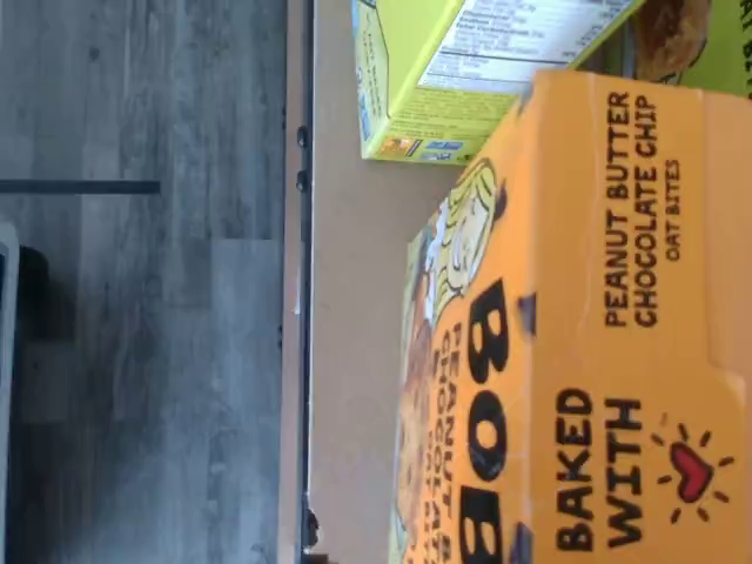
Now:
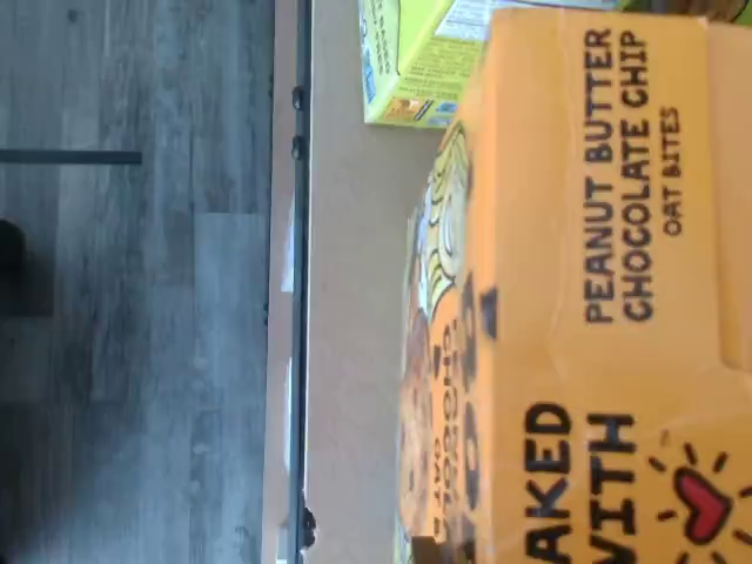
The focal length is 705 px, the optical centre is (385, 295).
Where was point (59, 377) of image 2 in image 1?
[81, 400]
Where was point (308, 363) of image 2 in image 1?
[312, 377]
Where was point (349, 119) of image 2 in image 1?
[350, 154]
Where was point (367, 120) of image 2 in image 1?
[364, 155]
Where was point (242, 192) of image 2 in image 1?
[257, 218]
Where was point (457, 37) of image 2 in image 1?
[438, 86]
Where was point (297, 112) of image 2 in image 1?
[301, 149]
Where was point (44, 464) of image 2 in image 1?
[66, 484]
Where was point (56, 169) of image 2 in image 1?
[78, 199]
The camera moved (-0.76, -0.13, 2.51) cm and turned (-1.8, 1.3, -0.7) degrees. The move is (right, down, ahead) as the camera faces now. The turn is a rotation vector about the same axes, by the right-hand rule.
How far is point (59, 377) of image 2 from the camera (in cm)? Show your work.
In image 1: (81, 400)
Lens distortion: small
Corrected for the turn = (81, 400) rotated by (1.8, -1.3, 0.7) degrees = (62, 375)
Parallax in x = 62 - 59 = 3 px, too small to triangulate
Depth: about 90.2 cm
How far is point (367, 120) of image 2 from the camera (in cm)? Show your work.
In image 1: (364, 155)
Lens distortion: small
Corrected for the turn = (364, 155) rotated by (1.8, -1.3, 0.7) degrees = (350, 131)
Parallax in x = 350 - 367 = -17 px
Pixels from centre = 350 - 385 = -35 px
Depth = (focal length * move right - pixels from centre * move ahead) / parallax = (705 * (-0.76) - (-35) * 2.51) / (-17) = (-535.8 - (-87.85)) / (-17) = -447.95 / (-17) = 26.3 cm
